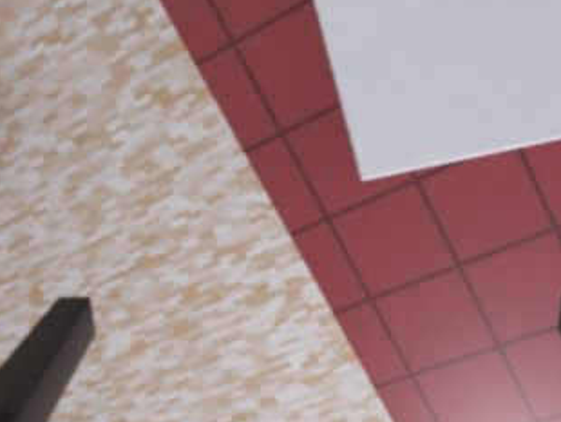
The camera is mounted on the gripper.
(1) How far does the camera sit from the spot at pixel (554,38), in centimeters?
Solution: Looks like 17.1 centimeters.
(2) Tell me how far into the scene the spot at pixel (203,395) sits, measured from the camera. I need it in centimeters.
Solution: I'd say 150.3 centimeters.
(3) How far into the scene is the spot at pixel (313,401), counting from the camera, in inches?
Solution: Approximately 56.5 inches.
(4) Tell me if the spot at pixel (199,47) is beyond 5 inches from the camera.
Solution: Yep
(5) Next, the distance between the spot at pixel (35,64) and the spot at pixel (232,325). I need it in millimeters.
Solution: It's about 677 millimeters.
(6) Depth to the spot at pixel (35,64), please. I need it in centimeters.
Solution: 131.7 centimeters.
